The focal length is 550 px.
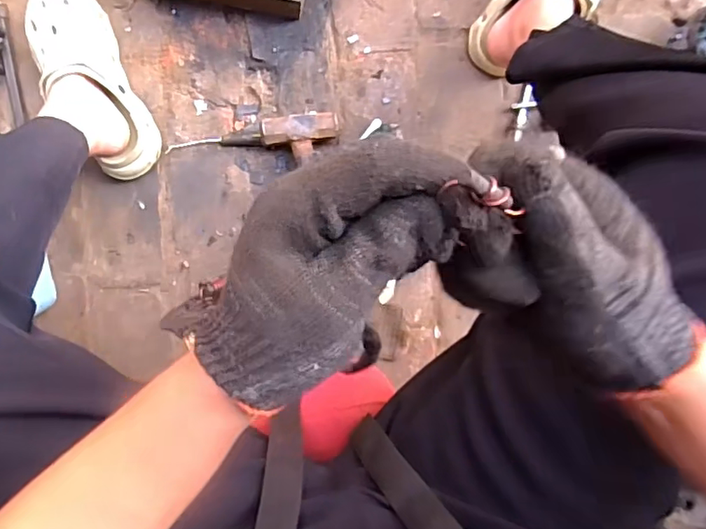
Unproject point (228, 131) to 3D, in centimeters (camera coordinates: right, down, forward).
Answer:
(-17.7, -18.6, 73.9)

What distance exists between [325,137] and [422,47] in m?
0.186

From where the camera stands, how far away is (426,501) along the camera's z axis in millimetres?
425

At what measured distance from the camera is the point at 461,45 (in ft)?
2.467

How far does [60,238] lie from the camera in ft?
2.390

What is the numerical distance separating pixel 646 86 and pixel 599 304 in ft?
0.856

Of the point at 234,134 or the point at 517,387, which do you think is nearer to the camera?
the point at 517,387

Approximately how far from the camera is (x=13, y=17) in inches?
26.55

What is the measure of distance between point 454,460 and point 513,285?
0.260m

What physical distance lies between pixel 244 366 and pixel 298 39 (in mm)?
620

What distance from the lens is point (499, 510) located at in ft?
1.452

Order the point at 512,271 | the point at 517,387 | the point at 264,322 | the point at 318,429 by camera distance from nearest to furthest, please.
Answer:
the point at 264,322 → the point at 512,271 → the point at 517,387 → the point at 318,429

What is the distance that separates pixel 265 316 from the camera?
0.211 meters

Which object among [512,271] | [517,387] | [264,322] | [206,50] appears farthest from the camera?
[206,50]

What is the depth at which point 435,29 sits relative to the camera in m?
0.752

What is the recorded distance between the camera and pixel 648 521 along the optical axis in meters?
0.432

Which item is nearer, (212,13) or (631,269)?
(631,269)

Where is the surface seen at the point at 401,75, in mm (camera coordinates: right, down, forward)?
(62, -260, 752)

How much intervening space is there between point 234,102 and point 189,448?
1.953 ft

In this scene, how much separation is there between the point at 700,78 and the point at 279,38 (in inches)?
19.79

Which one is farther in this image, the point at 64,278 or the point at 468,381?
the point at 64,278

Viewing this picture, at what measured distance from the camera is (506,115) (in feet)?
2.544

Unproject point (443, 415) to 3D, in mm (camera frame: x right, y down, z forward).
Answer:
(68, 119, 472)
